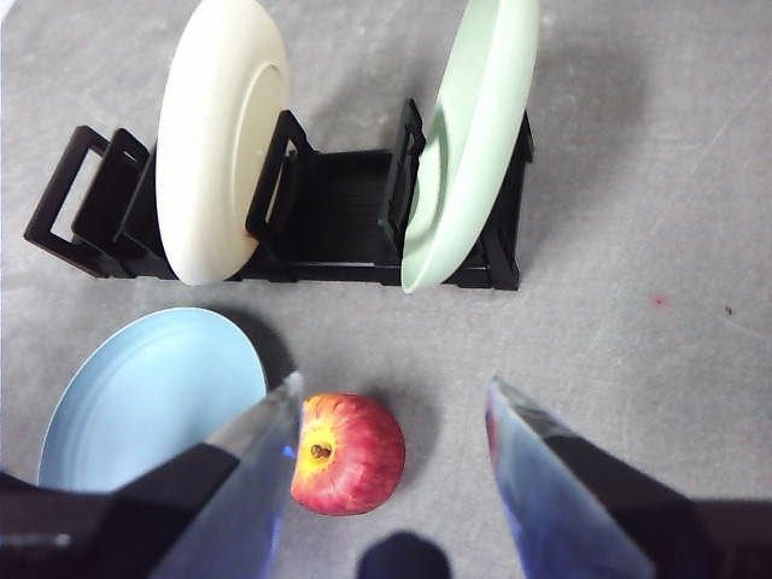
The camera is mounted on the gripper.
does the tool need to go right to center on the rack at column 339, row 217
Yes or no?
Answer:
no
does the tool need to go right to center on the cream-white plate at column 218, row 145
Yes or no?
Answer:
no
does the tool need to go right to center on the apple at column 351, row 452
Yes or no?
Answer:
no
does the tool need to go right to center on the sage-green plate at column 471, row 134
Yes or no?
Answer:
yes
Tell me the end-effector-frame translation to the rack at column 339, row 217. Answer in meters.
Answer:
left by 0.045 m, then down by 0.035 m, then forward by 0.321 m
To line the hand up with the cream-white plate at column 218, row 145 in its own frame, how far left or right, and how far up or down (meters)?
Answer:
left by 0.097 m, then up by 0.037 m
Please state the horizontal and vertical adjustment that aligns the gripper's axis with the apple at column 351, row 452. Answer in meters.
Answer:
left by 0.024 m, then down by 0.121 m
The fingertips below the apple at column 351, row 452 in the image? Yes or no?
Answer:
no
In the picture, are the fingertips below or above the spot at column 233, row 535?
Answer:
above
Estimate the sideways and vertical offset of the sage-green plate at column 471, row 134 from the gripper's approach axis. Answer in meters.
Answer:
right by 0.033 m, then up by 0.050 m
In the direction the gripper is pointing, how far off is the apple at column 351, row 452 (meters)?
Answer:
0.132 m
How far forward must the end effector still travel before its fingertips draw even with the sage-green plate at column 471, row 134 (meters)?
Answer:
0.126 m
